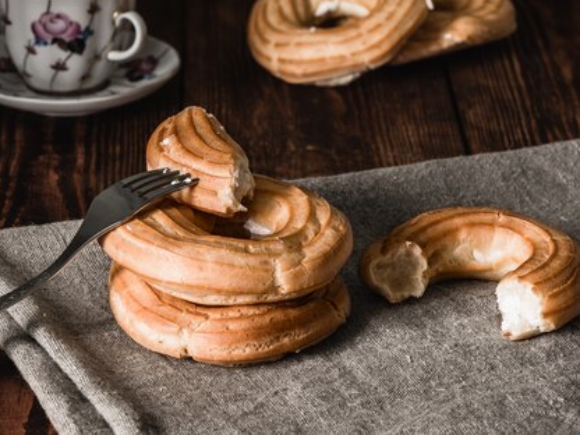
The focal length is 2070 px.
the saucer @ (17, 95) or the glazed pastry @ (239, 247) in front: The glazed pastry.
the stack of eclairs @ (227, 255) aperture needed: 9 cm.
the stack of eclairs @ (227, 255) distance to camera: 79 cm.
